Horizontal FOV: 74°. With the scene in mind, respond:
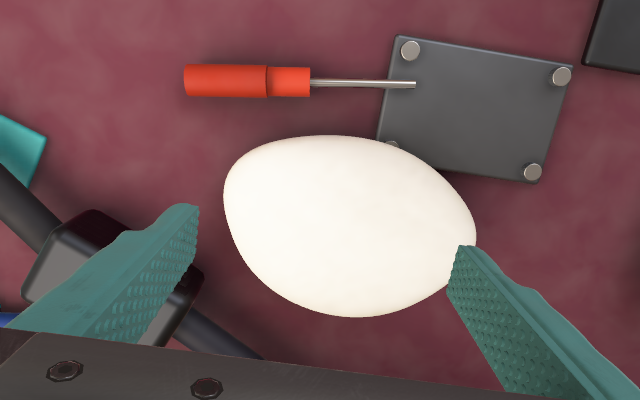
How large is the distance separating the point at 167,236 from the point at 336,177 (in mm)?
206

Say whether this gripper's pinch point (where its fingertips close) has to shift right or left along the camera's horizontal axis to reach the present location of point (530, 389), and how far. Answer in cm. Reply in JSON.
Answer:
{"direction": "right", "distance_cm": 5.5}

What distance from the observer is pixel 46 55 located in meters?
0.369

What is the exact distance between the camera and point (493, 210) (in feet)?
1.353

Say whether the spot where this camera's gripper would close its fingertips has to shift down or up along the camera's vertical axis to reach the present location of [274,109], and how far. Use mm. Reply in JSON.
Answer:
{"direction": "up", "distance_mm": 103}

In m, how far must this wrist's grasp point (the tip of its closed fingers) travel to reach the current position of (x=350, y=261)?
0.159

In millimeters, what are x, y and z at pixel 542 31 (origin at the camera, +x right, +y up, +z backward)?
(192, 145, -368)

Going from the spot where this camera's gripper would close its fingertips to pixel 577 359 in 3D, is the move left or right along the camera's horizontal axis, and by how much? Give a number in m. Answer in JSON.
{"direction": "right", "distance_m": 0.062}

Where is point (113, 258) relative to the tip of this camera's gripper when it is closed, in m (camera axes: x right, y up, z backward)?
(-0.061, 0.006, 0.064)

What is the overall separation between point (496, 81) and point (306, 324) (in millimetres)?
296

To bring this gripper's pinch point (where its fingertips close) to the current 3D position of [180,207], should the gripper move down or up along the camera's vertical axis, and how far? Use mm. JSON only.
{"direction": "up", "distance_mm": 19}

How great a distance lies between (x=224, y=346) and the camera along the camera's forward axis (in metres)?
0.398

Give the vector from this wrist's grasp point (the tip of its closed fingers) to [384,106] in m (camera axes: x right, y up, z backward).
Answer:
(0.054, 0.104, -0.192)

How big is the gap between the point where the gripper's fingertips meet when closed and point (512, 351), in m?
0.081

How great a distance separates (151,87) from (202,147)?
0.221ft

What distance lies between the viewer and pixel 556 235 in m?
0.420

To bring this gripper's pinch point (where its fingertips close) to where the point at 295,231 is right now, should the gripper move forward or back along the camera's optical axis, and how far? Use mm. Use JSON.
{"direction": "forward", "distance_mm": 154}

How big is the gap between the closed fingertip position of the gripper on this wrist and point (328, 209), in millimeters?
151

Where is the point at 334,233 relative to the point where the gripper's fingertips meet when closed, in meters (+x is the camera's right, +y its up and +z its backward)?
(0.009, -0.004, -0.152)

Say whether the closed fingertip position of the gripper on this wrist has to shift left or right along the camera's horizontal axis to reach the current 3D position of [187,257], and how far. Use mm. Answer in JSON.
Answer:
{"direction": "left", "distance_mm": 55}
